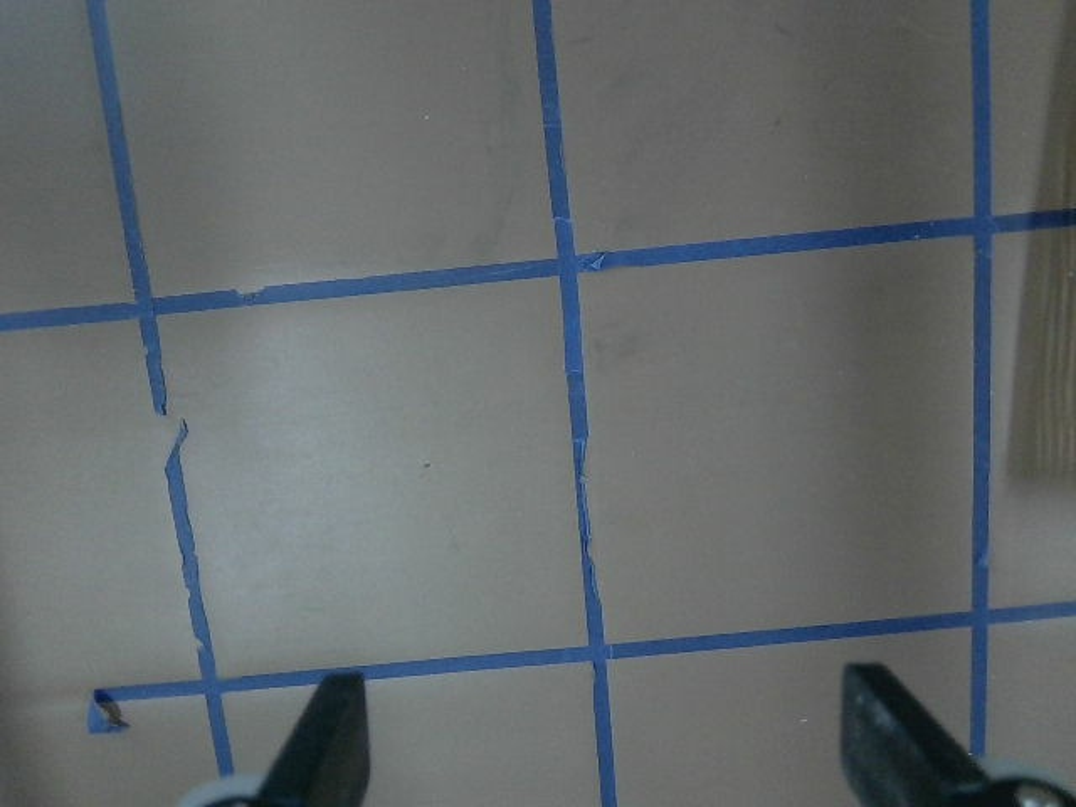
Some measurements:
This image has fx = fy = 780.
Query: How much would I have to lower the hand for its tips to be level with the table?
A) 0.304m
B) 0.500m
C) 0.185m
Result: A
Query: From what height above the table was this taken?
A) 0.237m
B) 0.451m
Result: B
